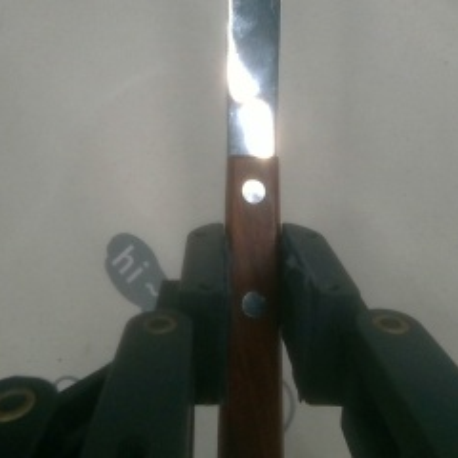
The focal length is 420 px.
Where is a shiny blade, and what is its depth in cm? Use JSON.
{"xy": [252, 77], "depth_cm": 9.1}
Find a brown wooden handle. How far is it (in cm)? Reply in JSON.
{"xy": [250, 287], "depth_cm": 8.9}
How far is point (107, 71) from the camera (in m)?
0.176
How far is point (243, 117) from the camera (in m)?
0.092
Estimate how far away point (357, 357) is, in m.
0.066
